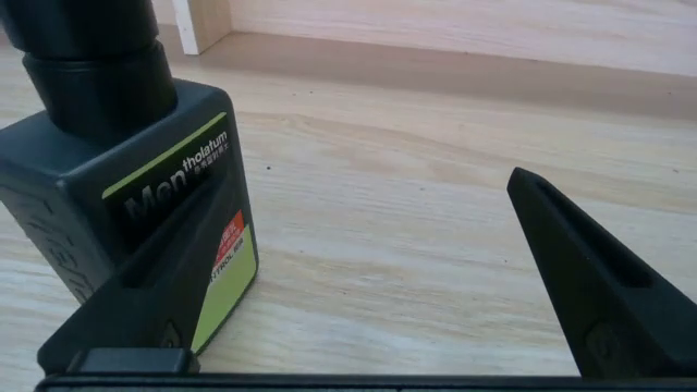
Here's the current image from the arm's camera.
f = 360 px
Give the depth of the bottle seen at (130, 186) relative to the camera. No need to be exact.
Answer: ~9 centimetres
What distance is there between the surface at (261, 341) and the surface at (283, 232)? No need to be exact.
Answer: ~7 centimetres
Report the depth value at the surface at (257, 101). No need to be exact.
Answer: ~32 centimetres
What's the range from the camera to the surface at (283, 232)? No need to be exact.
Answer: ~21 centimetres
